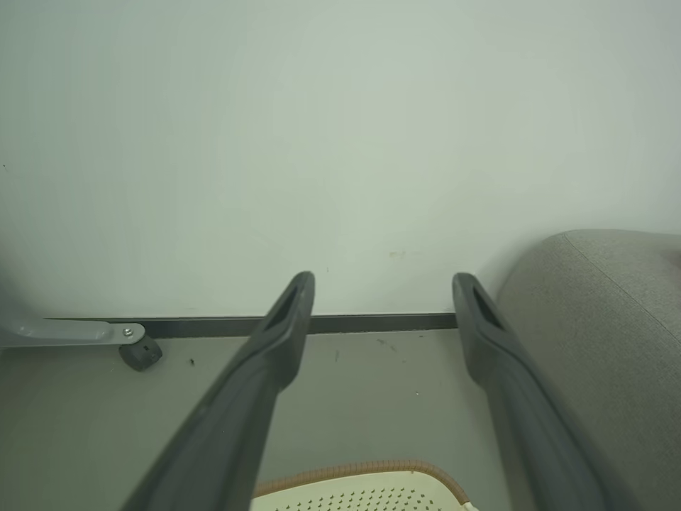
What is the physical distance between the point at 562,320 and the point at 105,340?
0.734m

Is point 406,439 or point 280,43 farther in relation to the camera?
point 406,439

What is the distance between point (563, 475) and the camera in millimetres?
58

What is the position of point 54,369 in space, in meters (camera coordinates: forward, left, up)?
(0.595, 0.458, -0.183)

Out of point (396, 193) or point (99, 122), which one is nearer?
point (99, 122)

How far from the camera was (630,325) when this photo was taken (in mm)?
426

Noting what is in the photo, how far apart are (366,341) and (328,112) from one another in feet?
1.505

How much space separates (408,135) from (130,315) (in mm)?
557

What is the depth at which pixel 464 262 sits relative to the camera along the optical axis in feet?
2.212

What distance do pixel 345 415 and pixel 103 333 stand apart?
411 mm

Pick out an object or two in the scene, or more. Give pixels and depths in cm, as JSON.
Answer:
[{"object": "seat", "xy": [624, 333], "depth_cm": 42.9}]

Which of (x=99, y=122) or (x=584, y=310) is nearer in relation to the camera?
(x=99, y=122)

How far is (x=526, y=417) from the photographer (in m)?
0.069

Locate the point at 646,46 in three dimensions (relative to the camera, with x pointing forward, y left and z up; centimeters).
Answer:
(44.7, -46.7, 32.2)

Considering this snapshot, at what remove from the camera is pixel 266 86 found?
0.440 metres

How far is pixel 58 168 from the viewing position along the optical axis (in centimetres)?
46.8

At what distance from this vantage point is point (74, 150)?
45.7 cm

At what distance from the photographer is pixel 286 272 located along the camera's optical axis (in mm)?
627
